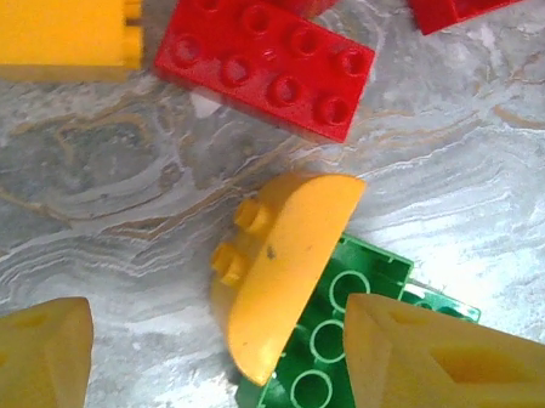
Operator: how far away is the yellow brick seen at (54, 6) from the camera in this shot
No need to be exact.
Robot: 12cm
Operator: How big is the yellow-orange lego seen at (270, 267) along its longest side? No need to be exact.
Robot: 5cm
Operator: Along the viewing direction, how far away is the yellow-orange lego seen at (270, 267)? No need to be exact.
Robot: 13cm
